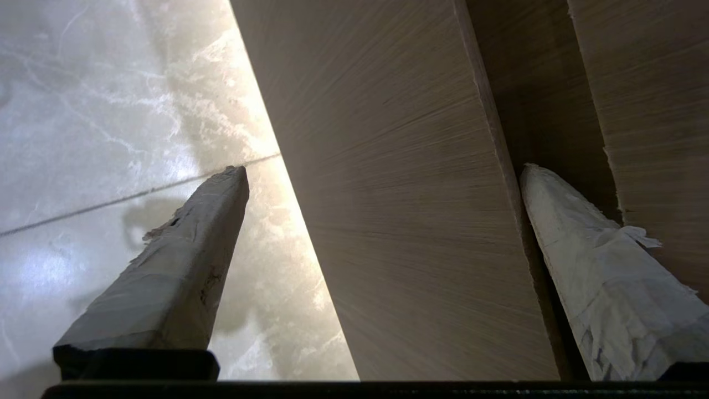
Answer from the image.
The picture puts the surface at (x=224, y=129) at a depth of 0.509 m.
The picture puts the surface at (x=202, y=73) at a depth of 0.499 m.
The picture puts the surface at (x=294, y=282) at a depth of 0.540 m.
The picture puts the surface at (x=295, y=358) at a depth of 0.539 m.
